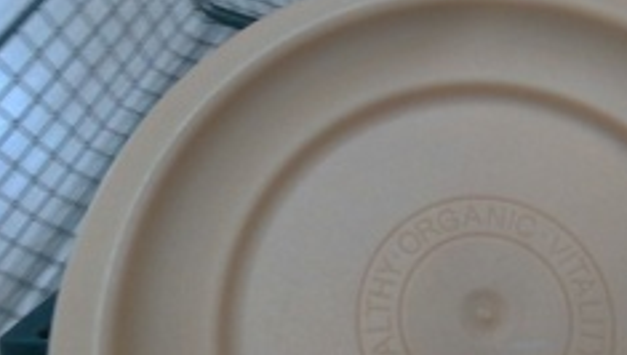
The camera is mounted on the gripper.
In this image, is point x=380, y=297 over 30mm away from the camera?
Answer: Yes
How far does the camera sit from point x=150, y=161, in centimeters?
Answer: That's 7.7cm.
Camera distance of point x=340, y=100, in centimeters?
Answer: It's roughly 8.3cm from the lens.
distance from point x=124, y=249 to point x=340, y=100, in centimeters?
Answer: Estimated: 3.4cm.
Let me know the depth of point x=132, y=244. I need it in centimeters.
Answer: 7.4cm or so.
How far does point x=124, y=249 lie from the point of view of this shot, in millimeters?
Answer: I'd estimate 74mm.
